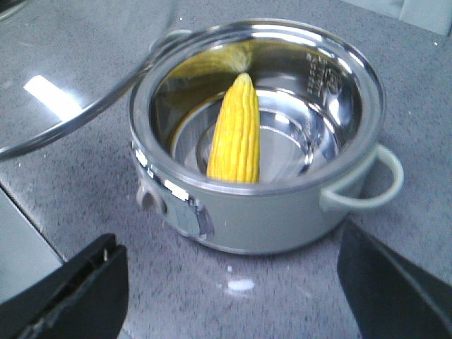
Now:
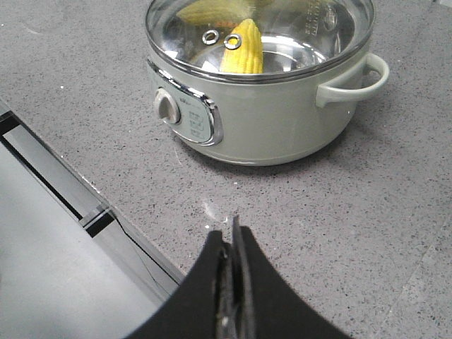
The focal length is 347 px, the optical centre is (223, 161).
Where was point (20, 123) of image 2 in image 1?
out of view
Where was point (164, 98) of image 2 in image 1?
[148, 193]
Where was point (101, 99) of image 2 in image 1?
[86, 158]
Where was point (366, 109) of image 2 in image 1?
[374, 174]
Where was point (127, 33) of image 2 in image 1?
[116, 71]
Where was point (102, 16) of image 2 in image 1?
[90, 49]
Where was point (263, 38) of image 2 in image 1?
[260, 94]
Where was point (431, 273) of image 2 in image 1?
out of view
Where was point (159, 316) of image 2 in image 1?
on the gripper
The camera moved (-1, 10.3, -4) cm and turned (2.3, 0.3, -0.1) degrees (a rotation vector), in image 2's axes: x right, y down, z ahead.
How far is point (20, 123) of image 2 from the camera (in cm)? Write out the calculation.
In image 1: out of view, so can't triangulate
Depth by eye ≈ 52.0 cm
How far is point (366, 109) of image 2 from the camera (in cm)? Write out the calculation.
In image 1: (374, 174)
Lens distortion: small
Corrected for the turn = (374, 174) rotated by (-2.3, -0.3, 0.1) degrees = (372, 188)
Disparity in y = 188 - 109 = 79 px
Pixels from centre = 188 - 161 = 27 px
Depth = (focal length · move down - pixels from centre · move ahead) / disparity = (347 · 10.3 - 27 · (-4)) / 79 = (3574.1 - (-108)) / 79 = 3682.1 / 79 = 46.6 cm
